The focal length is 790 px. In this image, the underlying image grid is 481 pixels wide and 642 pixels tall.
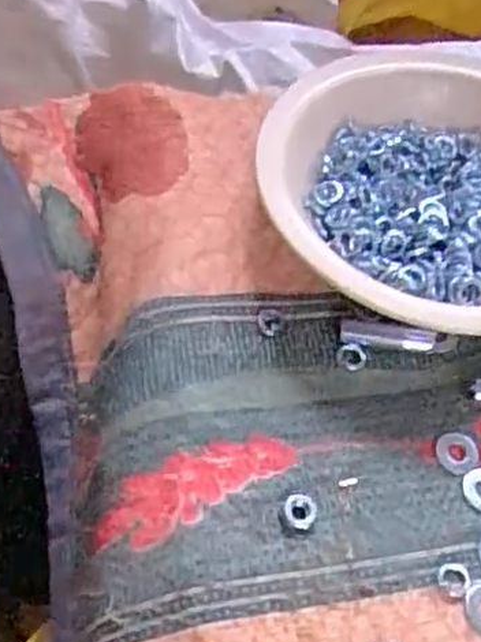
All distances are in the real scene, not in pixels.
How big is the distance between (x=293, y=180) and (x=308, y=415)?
0.110 m

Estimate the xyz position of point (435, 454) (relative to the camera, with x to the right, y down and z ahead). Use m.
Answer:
(0.082, 0.056, 0.331)

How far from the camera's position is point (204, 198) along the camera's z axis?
14.67 inches

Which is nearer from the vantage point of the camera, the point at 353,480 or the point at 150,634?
the point at 150,634

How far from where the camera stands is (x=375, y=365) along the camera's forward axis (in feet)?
1.147

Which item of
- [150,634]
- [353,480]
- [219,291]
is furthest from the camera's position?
[219,291]

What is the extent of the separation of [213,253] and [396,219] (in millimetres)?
84

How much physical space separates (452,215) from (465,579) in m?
0.158

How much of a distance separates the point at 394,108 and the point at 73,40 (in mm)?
506

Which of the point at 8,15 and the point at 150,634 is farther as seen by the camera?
the point at 8,15

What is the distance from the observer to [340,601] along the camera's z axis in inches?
11.54

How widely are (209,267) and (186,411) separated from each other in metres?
0.072

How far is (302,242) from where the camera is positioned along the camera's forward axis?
1.098 feet

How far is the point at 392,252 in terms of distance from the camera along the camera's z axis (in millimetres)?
348

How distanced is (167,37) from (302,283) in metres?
0.528

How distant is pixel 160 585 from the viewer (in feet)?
0.961

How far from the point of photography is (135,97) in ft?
1.398

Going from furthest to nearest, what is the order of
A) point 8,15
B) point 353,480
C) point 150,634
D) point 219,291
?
point 8,15
point 219,291
point 353,480
point 150,634

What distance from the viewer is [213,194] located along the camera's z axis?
37.5cm

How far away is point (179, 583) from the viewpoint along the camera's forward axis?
0.291 metres

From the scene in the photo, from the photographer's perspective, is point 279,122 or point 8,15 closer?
point 279,122

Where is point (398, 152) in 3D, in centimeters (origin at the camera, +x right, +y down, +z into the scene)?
(7.7, -8.3, 38.7)

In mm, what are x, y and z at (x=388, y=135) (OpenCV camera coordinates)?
(73, -91, 388)
